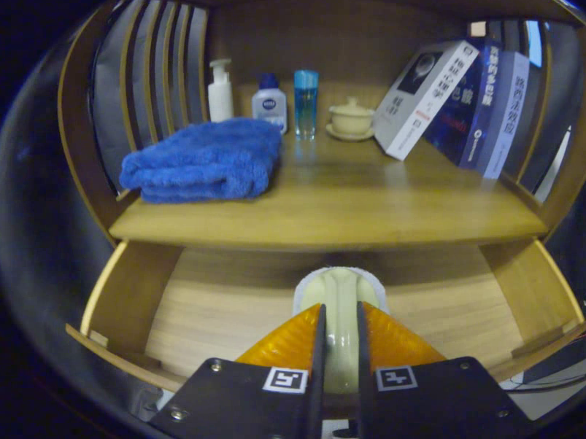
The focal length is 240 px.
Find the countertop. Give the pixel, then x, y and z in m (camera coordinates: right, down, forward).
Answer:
[345, 203], at (0.052, -0.018, 0.236)

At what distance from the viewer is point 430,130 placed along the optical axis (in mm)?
378

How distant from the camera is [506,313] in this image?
0.672ft

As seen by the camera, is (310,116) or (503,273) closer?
(503,273)

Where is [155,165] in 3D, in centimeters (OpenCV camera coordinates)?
(-15.4, -6.5, 22.5)

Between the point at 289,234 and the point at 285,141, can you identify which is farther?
the point at 285,141

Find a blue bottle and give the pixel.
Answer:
(305, 101)

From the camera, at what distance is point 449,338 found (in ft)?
0.665

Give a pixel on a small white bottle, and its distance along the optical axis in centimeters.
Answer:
[270, 103], 39.5 centimeters

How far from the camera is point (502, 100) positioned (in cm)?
19.2

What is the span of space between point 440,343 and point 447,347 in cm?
1.2

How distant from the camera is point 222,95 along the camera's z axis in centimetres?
37.5

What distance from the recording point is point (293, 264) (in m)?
0.308

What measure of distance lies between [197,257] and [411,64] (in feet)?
1.724

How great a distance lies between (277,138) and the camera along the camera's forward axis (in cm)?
30.0

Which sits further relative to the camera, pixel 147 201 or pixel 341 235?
pixel 147 201

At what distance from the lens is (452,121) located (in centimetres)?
29.6

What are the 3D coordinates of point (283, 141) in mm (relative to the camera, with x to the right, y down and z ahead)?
(-21, -158, 408)

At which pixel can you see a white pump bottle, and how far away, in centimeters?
(220, 90), 36.8 centimeters

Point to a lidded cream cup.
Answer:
(351, 119)

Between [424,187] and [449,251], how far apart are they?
13.5 centimetres

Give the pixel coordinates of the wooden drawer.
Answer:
[128,287]

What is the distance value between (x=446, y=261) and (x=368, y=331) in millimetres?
265
